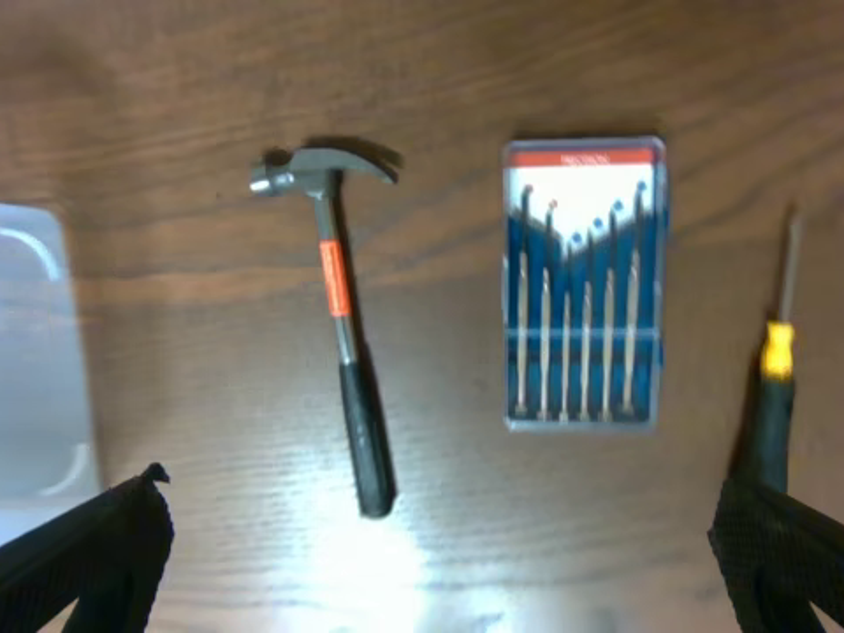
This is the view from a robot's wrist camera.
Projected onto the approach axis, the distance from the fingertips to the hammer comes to 19.2 cm.
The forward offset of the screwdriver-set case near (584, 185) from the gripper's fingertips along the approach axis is 18.9 cm.
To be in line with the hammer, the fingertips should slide 5.7 cm to the left.
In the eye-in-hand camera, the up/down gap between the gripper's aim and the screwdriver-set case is 1.7 cm up.
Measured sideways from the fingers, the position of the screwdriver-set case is 6.6 cm to the right.
